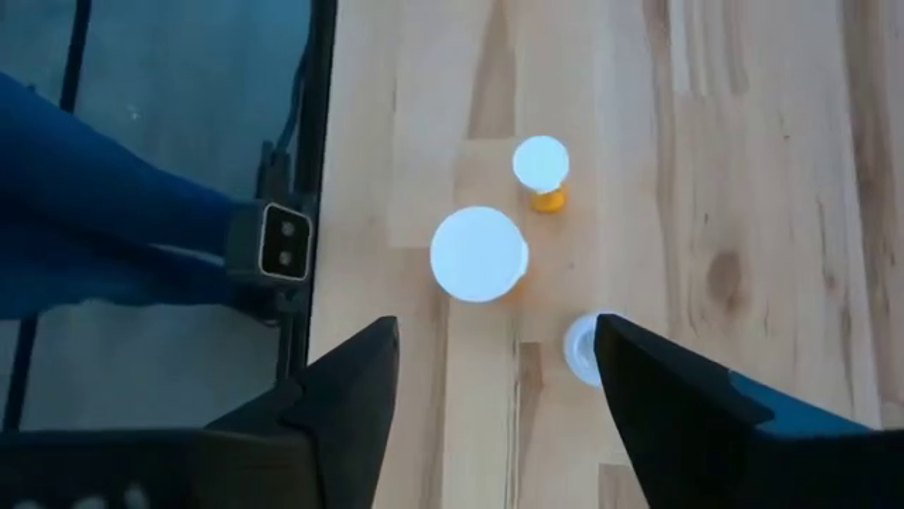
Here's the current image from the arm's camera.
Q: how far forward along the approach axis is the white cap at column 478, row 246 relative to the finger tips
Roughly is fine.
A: 10 centimetres
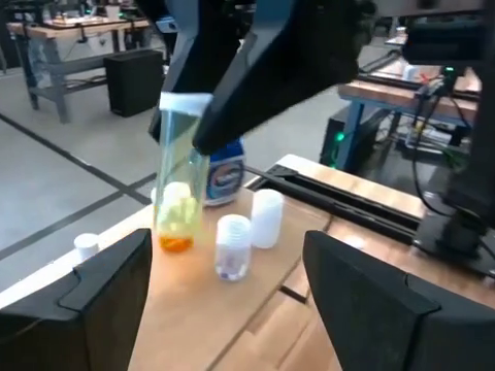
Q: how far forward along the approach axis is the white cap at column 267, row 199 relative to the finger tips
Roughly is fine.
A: 23 centimetres
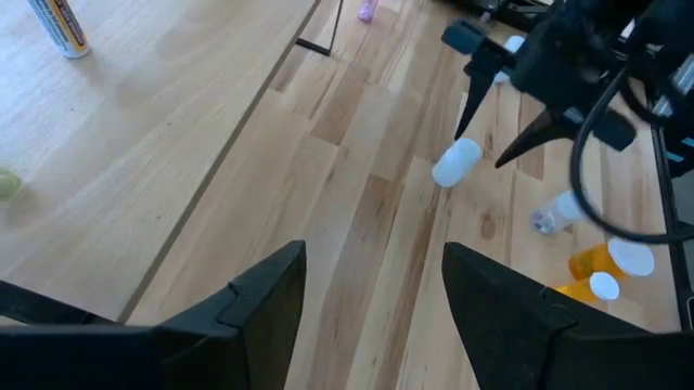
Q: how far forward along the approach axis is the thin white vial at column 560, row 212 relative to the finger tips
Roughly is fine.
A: 27 centimetres
